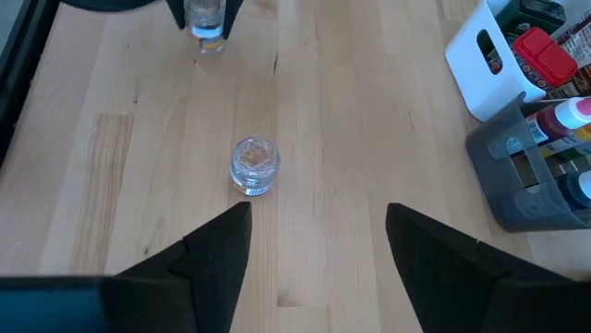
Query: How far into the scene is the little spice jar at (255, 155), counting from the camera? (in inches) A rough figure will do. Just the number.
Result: 9
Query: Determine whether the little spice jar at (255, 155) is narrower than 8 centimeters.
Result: yes
